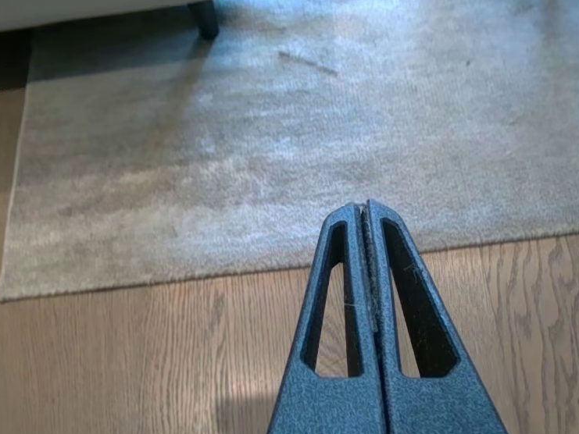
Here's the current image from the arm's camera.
Q: Estimate the camera's range to the spot at [566, 70]. I need it in cm.
A: approximately 80 centimeters
Q: What distance is there between the spot at [58, 249] and the spot at [354, 190] in cm?
A: approximately 47 centimeters
Q: What depth would a depth sensor at the camera report for the spot at [58, 249] in cm?
A: approximately 81 centimeters
Q: Straight-line distance, the spot at [297, 198] to the spot at [414, 197] in cm?
A: approximately 18 centimeters
